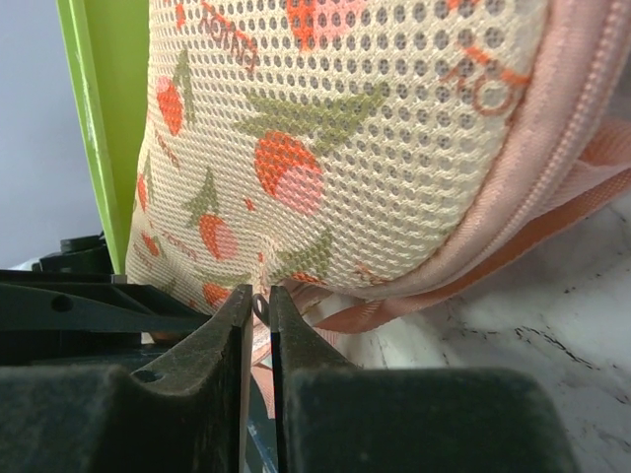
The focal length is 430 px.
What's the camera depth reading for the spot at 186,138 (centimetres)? The spot at 186,138 sits about 15.0 centimetres away.
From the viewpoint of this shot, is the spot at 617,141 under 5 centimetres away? nope
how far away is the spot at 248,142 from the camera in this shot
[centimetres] The depth is 12.3 centimetres.
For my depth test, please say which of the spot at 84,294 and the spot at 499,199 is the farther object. That would be the spot at 84,294.
